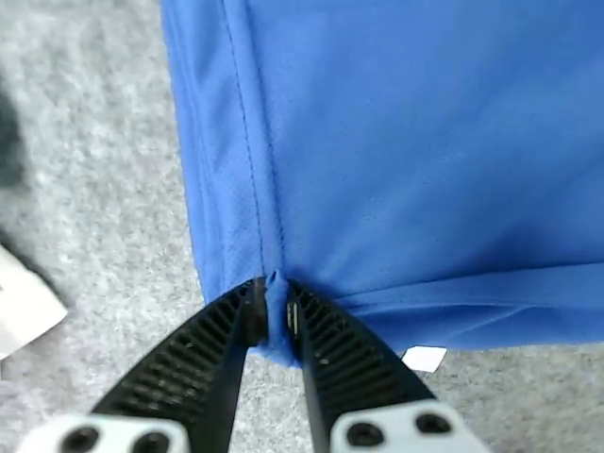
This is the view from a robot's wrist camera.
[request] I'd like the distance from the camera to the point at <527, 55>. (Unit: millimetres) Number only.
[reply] 115
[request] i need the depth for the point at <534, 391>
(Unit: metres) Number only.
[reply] 0.170
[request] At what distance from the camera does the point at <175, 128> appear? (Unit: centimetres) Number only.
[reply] 13.1
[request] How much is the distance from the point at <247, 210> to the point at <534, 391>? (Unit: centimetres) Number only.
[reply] 13.6
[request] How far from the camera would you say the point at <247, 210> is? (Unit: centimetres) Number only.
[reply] 12.8
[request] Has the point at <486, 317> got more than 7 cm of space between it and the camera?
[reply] yes
